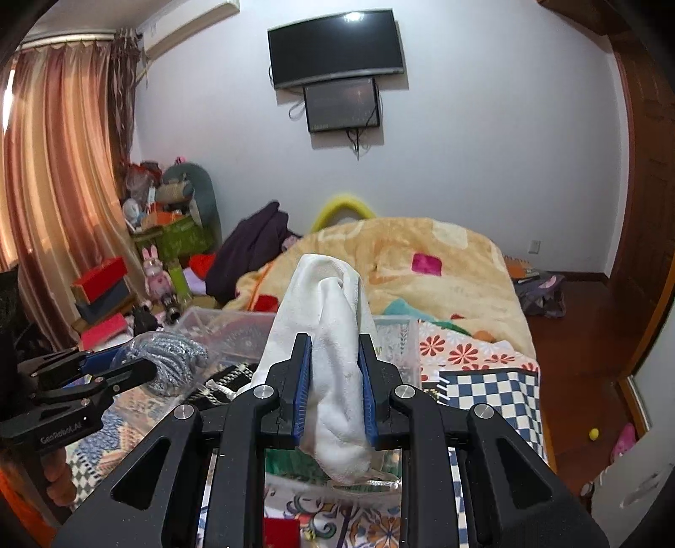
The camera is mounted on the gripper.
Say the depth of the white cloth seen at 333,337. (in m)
It's about 0.108 meters away.
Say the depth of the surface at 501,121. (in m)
It's about 1.024 meters away.
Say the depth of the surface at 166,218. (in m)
It's about 1.355 meters away.
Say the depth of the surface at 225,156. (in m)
It's about 1.494 meters away.
